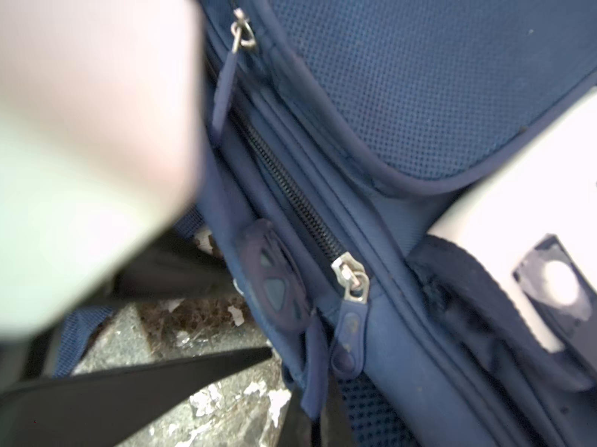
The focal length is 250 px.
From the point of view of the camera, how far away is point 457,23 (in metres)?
0.09

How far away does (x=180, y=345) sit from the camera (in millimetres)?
140

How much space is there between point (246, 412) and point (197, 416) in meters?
0.03

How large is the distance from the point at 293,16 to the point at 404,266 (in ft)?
0.28

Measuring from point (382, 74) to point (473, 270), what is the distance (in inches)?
2.58

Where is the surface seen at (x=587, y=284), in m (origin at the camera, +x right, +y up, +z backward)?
(0.094, -0.018, -0.075)

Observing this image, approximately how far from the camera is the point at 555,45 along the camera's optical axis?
0.09 m

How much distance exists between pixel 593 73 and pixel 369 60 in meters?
0.08

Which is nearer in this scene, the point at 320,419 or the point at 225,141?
the point at 320,419

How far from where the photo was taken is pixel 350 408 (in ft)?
0.29

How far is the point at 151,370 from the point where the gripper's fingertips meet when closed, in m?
0.05

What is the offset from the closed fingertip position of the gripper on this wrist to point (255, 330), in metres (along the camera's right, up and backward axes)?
(-0.028, -0.005, -0.046)

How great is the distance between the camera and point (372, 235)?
86 millimetres

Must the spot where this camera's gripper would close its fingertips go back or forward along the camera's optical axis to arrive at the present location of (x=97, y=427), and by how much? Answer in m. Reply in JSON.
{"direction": "back", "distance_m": 0.035}

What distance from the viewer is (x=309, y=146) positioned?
0.09 metres

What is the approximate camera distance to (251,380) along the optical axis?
0.14m

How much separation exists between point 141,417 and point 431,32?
140 millimetres

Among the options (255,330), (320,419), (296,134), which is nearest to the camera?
(320,419)

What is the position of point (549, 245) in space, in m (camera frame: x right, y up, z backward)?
(0.082, -0.007, -0.077)

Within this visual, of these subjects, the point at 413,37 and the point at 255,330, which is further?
the point at 255,330

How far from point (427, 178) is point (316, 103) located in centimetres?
4.1

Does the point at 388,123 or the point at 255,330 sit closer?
the point at 388,123

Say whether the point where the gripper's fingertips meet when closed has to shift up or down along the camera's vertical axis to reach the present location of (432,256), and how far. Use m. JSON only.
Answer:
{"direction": "up", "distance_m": 0.040}

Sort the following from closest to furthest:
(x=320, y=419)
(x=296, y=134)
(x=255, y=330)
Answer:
(x=320, y=419)
(x=296, y=134)
(x=255, y=330)

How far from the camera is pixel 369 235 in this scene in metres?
0.09

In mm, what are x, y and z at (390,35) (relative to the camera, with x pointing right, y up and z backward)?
(31, 59, -83)

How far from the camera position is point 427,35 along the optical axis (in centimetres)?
8.5
